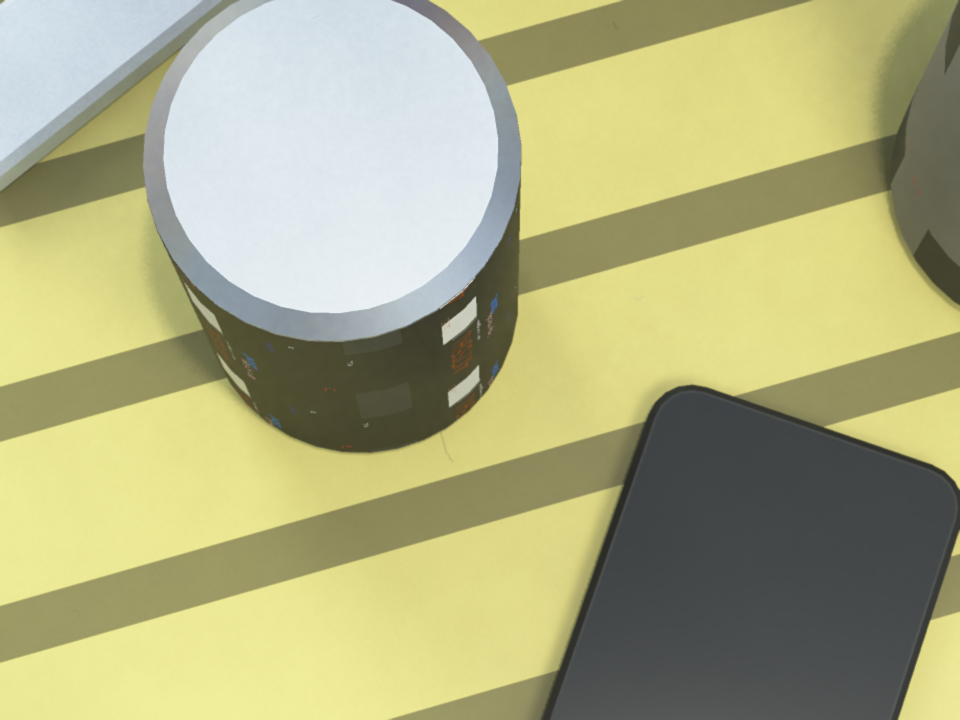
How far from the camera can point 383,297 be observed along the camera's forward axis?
510 millimetres

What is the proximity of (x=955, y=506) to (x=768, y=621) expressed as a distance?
0.151ft

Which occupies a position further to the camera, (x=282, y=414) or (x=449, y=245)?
(x=282, y=414)

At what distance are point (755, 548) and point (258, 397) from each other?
10.8cm

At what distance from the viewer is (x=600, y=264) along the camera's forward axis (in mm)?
636

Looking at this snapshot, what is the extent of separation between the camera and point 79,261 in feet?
2.090

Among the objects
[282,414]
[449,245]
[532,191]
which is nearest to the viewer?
[449,245]

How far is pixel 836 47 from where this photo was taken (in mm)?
645

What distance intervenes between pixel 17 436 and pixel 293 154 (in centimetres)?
14.2

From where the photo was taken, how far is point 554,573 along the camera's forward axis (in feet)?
2.043

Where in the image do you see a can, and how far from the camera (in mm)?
[342, 213], 513 mm

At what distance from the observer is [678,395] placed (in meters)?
0.622

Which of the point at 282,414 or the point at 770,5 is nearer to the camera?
the point at 282,414

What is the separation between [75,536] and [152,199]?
0.424ft

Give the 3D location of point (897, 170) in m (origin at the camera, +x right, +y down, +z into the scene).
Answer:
(0.087, -0.040, 0.622)

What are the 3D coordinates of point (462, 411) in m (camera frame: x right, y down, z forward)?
(-0.004, 0.011, 0.620)

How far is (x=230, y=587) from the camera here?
623 millimetres

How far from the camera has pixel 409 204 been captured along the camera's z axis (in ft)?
1.683
